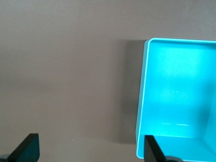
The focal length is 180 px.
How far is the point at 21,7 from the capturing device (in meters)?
0.48

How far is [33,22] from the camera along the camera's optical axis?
0.49 m

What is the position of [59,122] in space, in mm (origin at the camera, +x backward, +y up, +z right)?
(-575, -132, -155)

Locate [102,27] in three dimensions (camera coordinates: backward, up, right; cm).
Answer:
(-49.2, 14.9, -1.4)

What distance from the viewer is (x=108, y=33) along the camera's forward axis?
496 millimetres

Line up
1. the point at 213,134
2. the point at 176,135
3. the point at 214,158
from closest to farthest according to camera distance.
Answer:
the point at 214,158 → the point at 213,134 → the point at 176,135

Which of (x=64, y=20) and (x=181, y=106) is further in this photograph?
(x=181, y=106)

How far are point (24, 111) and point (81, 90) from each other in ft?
0.66

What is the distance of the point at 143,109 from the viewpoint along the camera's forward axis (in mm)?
555

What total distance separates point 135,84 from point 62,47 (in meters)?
0.24

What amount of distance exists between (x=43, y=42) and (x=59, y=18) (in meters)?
0.08

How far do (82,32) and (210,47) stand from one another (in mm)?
360

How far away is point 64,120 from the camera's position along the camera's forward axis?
0.57m

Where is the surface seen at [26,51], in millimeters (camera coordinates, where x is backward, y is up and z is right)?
(-515, 87, -238)

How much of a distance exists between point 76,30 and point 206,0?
359 millimetres

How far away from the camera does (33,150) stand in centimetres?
14.1

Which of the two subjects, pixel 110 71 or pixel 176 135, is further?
pixel 176 135

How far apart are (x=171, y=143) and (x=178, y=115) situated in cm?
8.5

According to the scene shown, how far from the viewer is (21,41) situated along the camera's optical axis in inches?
20.00

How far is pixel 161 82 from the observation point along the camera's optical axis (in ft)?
1.74

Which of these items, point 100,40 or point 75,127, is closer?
point 100,40

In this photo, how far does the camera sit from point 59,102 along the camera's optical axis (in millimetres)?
557

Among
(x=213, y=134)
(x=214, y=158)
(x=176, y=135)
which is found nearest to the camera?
(x=214, y=158)
